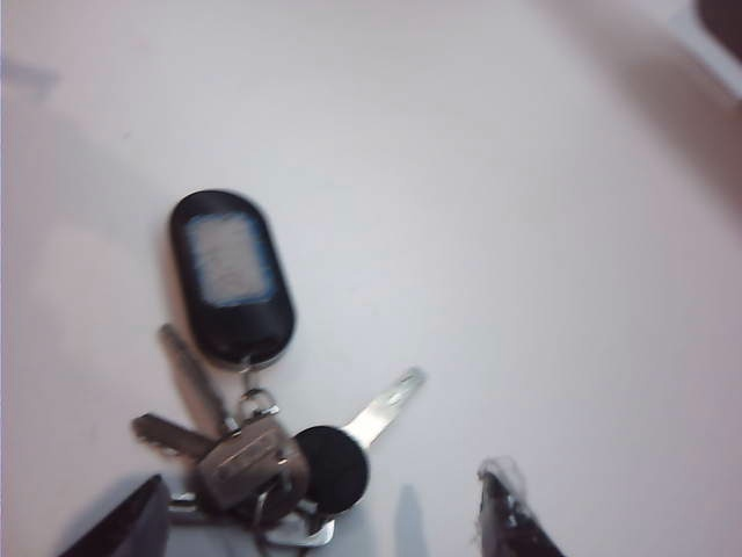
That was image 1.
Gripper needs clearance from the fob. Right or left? right
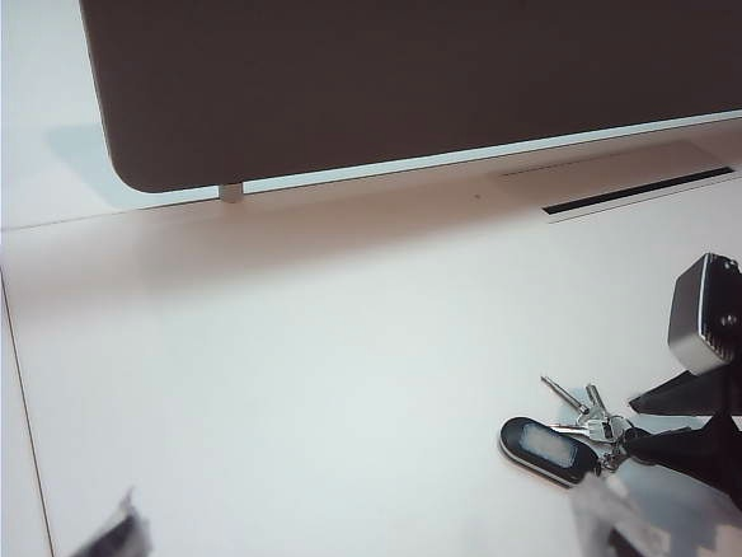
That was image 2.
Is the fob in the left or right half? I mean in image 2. right
